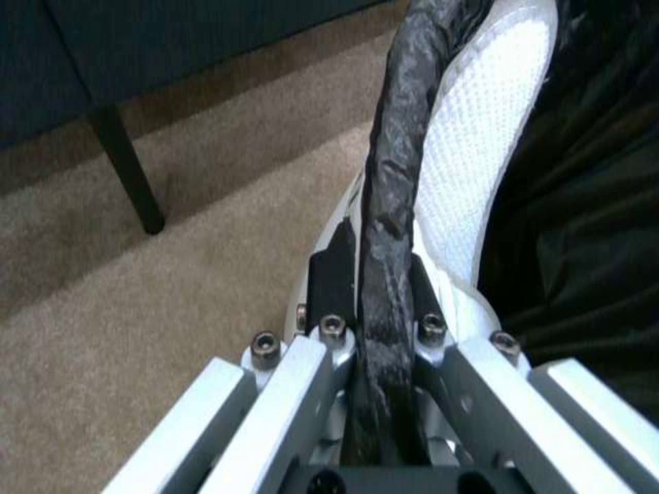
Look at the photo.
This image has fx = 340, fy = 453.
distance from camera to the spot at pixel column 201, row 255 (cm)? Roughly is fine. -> 43 cm
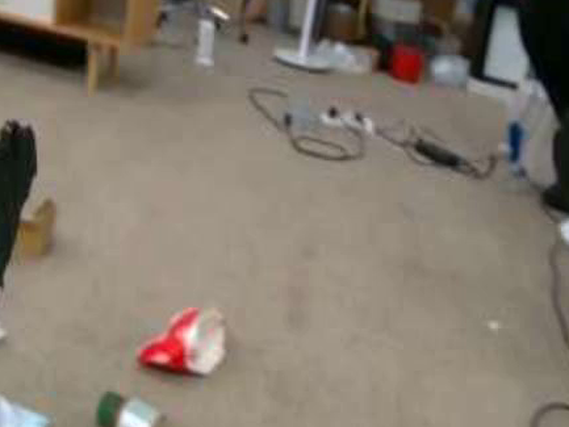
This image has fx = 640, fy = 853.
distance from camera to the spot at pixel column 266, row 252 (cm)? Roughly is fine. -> 146 cm
